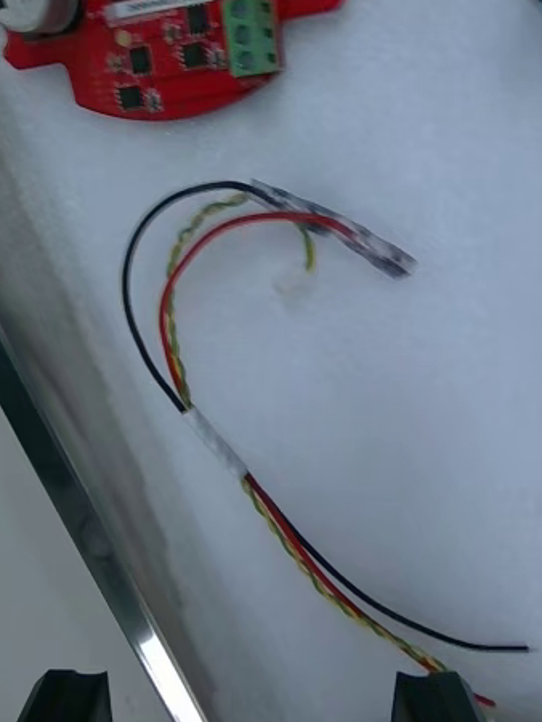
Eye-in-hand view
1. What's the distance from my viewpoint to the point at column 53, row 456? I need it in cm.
Roughly 16.7 cm.
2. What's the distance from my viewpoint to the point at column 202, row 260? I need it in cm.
Roughly 17.0 cm.
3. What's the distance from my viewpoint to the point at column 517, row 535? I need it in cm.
Roughly 17.2 cm.
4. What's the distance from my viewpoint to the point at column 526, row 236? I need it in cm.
Roughly 15.2 cm.
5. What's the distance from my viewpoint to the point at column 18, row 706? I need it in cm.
Roughly 24.4 cm.
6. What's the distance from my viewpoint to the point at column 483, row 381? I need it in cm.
Roughly 16.4 cm.
